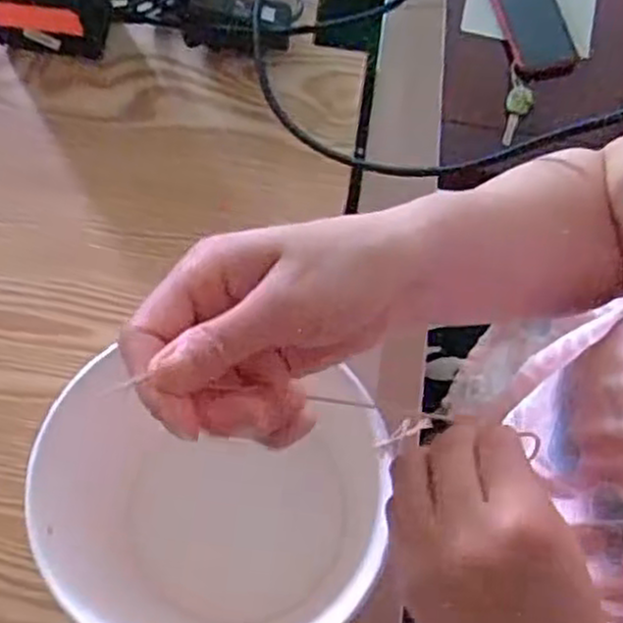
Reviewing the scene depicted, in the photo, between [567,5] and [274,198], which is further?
[567,5]

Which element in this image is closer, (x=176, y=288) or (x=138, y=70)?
(x=176, y=288)

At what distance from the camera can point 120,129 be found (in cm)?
55.3

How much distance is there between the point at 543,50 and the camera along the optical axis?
1007 mm

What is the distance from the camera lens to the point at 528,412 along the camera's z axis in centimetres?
47.2

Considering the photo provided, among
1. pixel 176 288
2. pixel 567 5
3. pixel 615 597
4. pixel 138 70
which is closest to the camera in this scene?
pixel 176 288

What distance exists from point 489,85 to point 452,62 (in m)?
0.055

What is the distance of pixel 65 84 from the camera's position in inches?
22.43

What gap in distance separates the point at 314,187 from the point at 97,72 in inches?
7.26

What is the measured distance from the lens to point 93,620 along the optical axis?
32.8 cm

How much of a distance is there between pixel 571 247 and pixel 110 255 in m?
0.301

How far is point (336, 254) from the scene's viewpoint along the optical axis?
28.3 cm

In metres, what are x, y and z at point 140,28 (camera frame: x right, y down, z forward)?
(-0.123, -0.202, 0.570)

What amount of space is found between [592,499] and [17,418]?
34.4 cm

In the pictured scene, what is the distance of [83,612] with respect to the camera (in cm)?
32.9

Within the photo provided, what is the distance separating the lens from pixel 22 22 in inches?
21.64

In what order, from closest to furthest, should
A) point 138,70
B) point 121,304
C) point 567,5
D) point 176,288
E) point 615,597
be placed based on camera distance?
1. point 176,288
2. point 615,597
3. point 121,304
4. point 138,70
5. point 567,5

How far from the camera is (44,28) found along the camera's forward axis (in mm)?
556

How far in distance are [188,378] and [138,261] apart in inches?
10.87

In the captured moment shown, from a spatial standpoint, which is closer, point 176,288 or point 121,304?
point 176,288

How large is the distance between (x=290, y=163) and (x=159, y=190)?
0.093 m

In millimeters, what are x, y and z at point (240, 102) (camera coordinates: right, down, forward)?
(-51, -149, 566)

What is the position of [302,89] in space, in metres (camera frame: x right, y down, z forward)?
(-0.006, -0.159, 0.569)
